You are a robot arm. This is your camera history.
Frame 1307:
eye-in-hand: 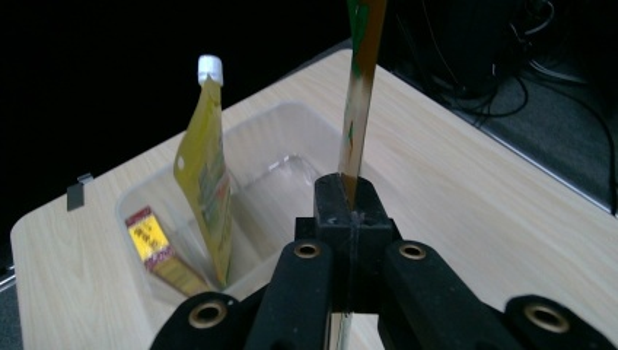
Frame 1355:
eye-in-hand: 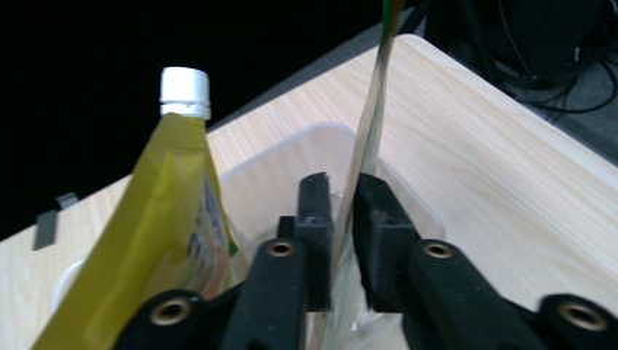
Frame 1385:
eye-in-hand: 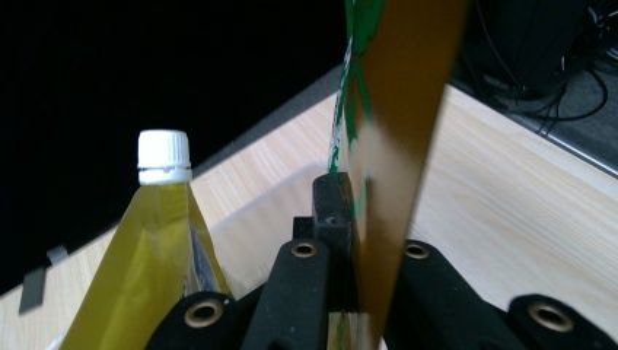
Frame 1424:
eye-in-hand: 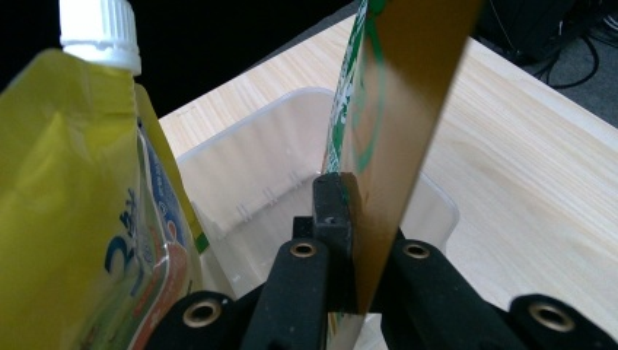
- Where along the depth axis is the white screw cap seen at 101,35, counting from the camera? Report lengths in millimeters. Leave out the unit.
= 93
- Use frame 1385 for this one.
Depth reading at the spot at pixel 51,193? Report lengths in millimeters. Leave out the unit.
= 738
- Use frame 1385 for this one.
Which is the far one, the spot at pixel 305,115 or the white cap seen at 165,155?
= spot at pixel 305,115
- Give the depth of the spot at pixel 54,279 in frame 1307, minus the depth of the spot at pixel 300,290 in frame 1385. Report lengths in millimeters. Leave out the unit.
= 319
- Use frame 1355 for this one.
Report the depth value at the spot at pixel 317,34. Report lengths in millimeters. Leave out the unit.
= 1040
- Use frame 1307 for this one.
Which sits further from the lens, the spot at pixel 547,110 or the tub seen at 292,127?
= spot at pixel 547,110
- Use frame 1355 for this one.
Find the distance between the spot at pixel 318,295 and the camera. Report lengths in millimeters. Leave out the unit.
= 79
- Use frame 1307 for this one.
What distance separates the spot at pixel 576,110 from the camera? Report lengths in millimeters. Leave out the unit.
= 1355
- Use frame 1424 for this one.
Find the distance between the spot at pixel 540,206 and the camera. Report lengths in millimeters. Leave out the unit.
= 244
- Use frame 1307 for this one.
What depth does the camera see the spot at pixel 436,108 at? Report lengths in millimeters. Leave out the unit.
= 484
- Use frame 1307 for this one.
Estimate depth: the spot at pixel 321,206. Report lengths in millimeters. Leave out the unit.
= 89
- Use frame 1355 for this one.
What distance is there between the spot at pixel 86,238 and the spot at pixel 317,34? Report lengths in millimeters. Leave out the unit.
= 920
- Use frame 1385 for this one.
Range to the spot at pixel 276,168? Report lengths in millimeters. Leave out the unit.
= 365
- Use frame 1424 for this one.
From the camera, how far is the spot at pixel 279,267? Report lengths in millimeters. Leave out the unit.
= 71
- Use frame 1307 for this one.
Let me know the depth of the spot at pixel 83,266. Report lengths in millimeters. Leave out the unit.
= 386
